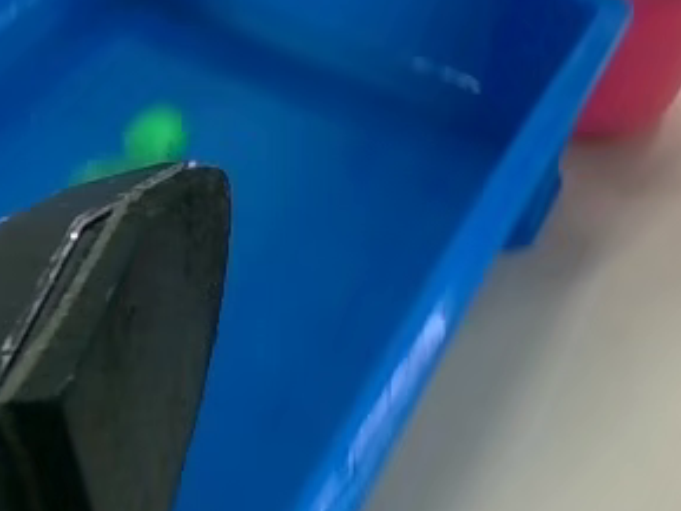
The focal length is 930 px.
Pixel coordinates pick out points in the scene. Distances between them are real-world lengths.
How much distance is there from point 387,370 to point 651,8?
0.17 m

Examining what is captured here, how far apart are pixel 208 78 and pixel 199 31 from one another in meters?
0.03

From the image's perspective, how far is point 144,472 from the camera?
7.4 cm

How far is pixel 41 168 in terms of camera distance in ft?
0.96

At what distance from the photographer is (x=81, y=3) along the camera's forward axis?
0.34 metres

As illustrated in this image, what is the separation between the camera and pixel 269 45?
0.34 metres

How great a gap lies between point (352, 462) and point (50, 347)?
4.31 inches

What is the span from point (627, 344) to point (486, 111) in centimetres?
9.0

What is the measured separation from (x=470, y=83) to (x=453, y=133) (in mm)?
20

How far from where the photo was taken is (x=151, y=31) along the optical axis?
34.6cm

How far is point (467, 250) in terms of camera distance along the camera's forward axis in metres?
0.20

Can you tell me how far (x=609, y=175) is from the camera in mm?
331

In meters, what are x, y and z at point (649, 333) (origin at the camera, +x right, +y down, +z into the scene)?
(0.097, 0.024, 0.282)

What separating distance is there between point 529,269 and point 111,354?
240 millimetres

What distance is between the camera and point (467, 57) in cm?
29.8

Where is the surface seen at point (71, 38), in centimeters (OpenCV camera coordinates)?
(-9.2, -7.5, 33.5)

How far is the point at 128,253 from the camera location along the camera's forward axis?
71 millimetres

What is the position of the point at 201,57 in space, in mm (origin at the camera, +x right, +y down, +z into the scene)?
(-49, -71, 338)
